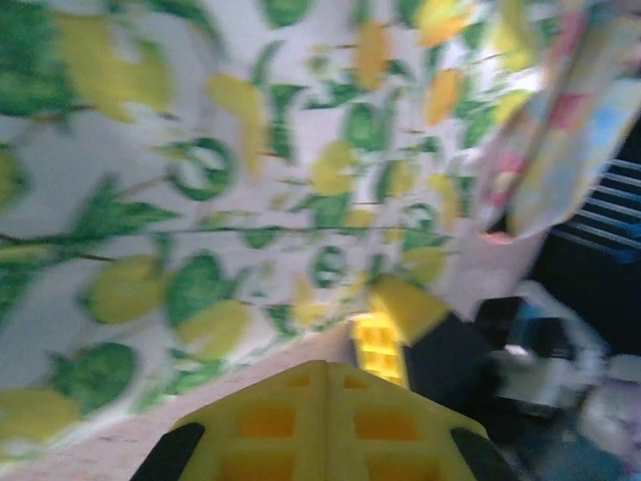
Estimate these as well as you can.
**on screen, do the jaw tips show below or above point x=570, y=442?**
Above.

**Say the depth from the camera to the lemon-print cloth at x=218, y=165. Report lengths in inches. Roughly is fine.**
4 inches.

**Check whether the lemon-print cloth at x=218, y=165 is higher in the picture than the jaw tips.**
Yes.

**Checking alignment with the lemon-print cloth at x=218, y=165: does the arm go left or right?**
Left.

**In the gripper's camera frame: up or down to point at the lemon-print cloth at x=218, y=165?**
Up.

